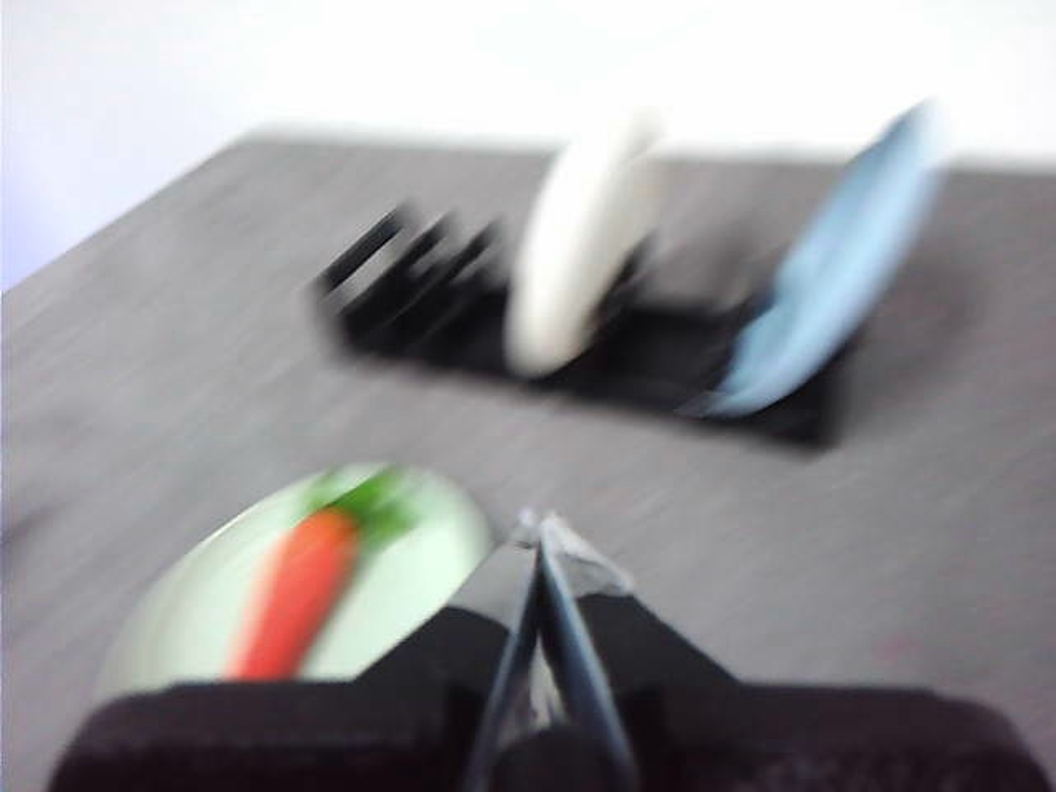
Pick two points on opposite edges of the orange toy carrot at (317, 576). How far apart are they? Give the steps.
True span ≈ 4.6 cm
Opposite edges: (279, 547), (339, 593)
Span in the image = √((339 - 279)² + (593 - 547)²) = 76 px
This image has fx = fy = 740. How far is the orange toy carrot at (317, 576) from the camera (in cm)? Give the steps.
Distance = focal length · true span / span in the image = 740 · 4.6 / 76 = 44.8 cm
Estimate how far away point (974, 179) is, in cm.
68.4
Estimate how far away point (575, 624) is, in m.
0.092
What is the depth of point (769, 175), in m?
0.742
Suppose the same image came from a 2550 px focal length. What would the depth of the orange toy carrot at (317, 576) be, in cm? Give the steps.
Distance = focal length · true span / span in the image = 2550 · 4.6 / 76 = 154.3 cm
